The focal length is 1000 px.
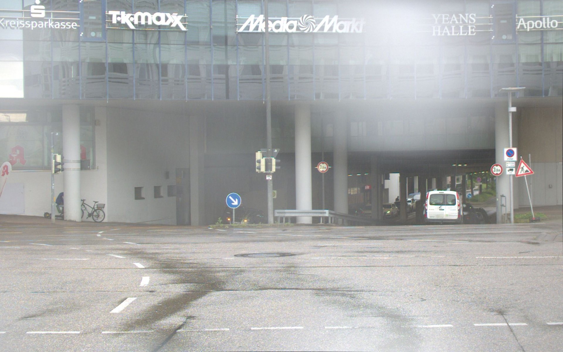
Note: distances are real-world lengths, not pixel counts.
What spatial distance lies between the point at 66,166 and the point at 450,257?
28731 mm

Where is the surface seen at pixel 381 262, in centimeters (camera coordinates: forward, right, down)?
(1792, 182, 159)

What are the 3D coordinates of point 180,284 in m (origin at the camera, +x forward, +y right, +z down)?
(14.20, -1.40, 1.58)

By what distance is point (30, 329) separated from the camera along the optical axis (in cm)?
986

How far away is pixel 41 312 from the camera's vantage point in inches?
439

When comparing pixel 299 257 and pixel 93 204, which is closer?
pixel 299 257

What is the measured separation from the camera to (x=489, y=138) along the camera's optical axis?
5580 centimetres

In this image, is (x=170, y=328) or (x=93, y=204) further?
(x=93, y=204)

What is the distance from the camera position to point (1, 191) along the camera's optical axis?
1898 inches

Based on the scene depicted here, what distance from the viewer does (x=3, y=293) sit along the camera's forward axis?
13.1 metres

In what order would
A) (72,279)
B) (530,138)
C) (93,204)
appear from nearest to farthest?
(72,279) → (93,204) → (530,138)

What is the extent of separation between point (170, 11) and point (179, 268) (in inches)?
1213

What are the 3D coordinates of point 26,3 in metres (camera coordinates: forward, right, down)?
(43.50, -10.96, -7.26)

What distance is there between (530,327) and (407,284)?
418 cm

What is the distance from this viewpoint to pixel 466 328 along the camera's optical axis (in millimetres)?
9531

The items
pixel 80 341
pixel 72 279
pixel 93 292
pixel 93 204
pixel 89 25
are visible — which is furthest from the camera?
pixel 93 204

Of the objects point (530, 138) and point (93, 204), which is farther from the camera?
point (530, 138)

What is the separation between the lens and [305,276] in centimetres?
1526

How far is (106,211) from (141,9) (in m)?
10.6

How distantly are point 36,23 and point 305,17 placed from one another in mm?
12154

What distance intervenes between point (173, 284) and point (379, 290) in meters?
3.08

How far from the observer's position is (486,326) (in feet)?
32.1

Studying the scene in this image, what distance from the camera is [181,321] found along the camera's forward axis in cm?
1031
